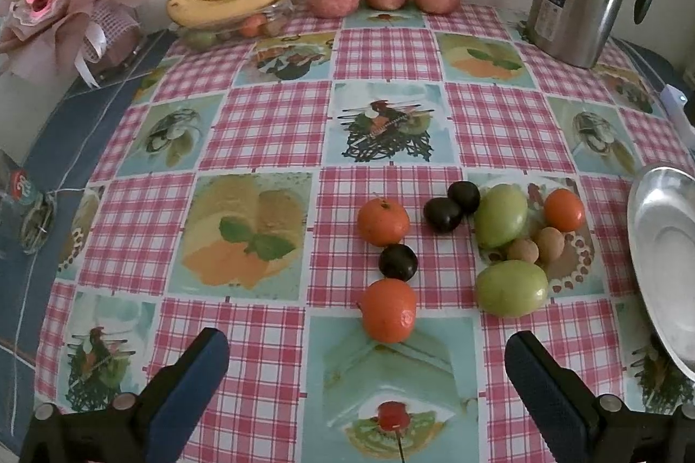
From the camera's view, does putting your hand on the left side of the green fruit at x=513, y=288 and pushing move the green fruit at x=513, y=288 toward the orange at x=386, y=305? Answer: no
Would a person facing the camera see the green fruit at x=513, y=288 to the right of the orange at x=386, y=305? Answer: no
